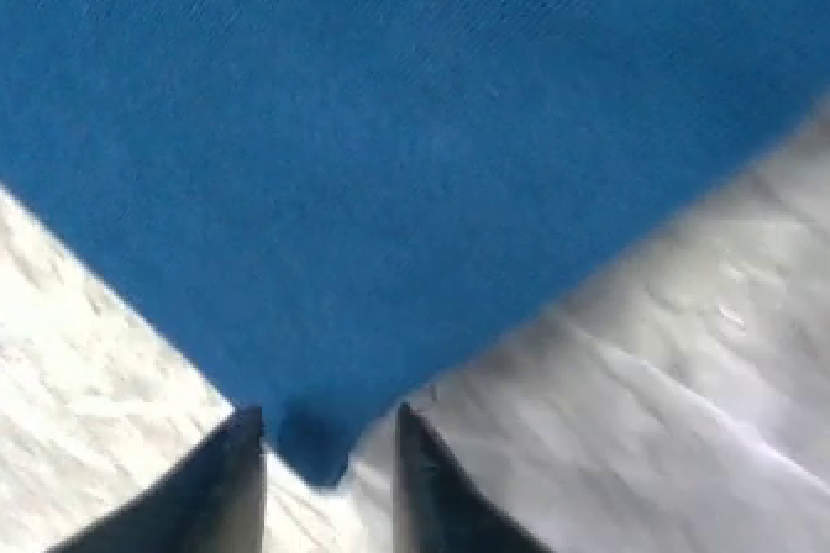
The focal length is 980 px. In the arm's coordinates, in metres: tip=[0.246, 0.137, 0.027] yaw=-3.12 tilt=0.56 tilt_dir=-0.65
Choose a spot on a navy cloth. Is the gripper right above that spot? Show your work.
Navy cloth: pixel (349, 33)
Going straight down, the gripper lands at: (327, 431)
Offset right in the image ~ 0.003 m
Offset up in the image ~ 0.061 m
Image right, in the arm's axes = (cos(yaw), sin(yaw)) = (cos(-3.12), sin(-3.12)) = (-1.000, -0.022)
Image up, in the arm's axes = (-sin(yaw), cos(yaw)) = (0.022, -1.000)
Move = offset right * image right + offset up * image up = 0.003 * (-1.000, -0.022) + 0.061 * (0.022, -1.000) = (-0.002, -0.061) m
Target = tip + move = (0.246, 0.137) + (-0.002, -0.061) = (0.244, 0.076) m
Length of the move = sqrt((-0.002)**2 + (-0.061)**2) = 0.061 m
Lined up (within 0.02 m)? 0.061 >= 0.02, so no
